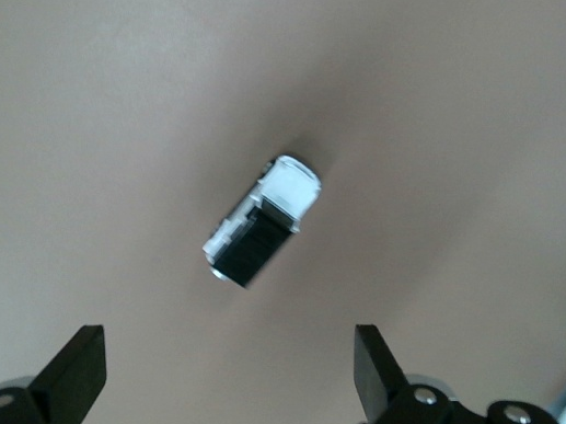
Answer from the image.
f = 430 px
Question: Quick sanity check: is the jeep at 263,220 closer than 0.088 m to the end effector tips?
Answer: No.

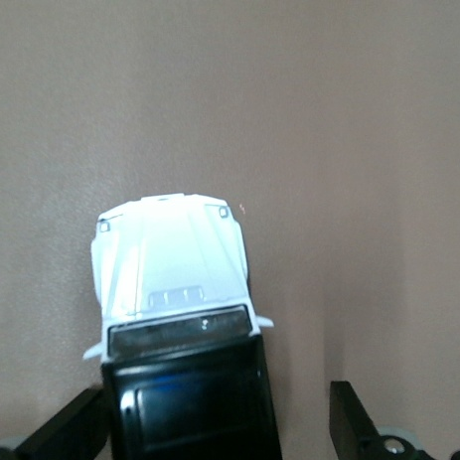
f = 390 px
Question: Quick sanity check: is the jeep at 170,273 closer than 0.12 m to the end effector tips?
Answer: Yes.

